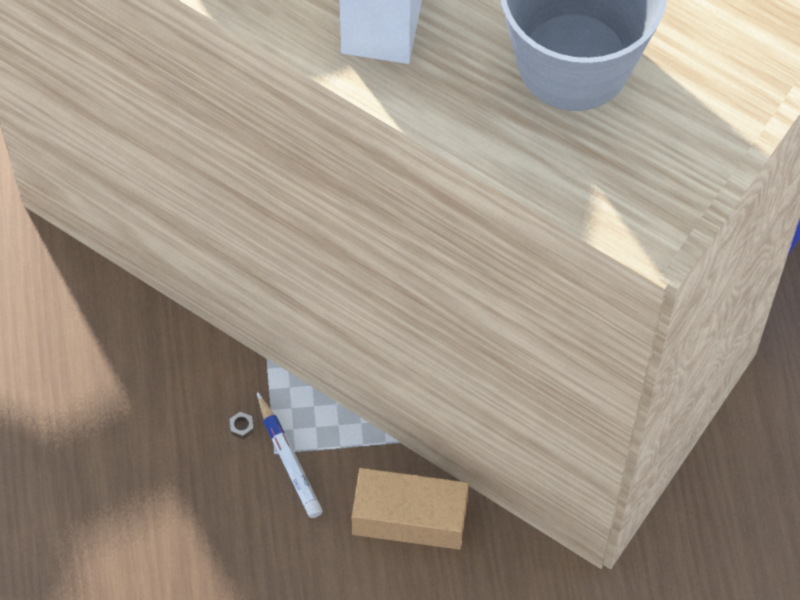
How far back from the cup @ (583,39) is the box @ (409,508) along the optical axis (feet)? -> Approx. 1 ft
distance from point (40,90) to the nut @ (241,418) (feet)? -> Approx. 1 ft
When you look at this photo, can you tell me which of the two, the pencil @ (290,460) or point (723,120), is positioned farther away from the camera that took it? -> The pencil @ (290,460)
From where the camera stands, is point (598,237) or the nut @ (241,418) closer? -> Point (598,237)
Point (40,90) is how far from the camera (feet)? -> Approx. 6 ft
